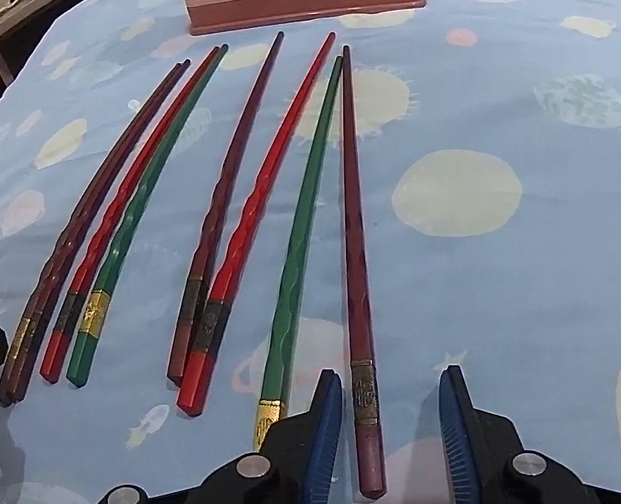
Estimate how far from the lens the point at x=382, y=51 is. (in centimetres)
23.8
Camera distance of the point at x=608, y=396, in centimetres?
10.1
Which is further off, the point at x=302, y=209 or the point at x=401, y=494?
point at x=302, y=209
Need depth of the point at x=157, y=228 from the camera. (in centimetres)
18.8
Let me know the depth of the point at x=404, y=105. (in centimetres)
20.3
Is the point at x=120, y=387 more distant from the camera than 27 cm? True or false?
false
